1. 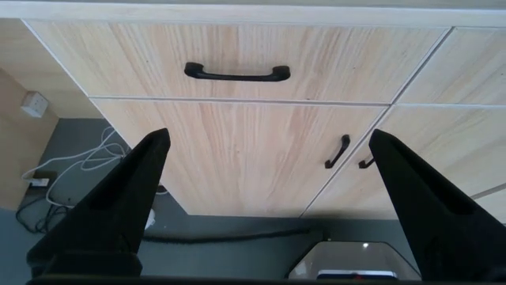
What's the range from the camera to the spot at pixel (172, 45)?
Roughly 29.5 cm
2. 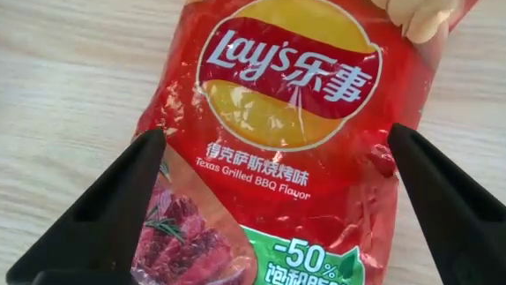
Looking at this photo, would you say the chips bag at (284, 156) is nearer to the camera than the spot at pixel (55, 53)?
Yes
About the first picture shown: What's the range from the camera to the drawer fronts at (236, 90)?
Roughly 36.0 cm
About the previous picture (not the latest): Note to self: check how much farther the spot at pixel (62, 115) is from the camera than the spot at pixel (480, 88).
Roughly 82.6 cm
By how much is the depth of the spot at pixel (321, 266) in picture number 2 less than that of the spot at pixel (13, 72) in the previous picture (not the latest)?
83.1 cm
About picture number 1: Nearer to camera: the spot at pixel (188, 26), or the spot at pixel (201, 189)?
The spot at pixel (188, 26)
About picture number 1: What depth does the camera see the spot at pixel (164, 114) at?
Roughly 41.4 cm
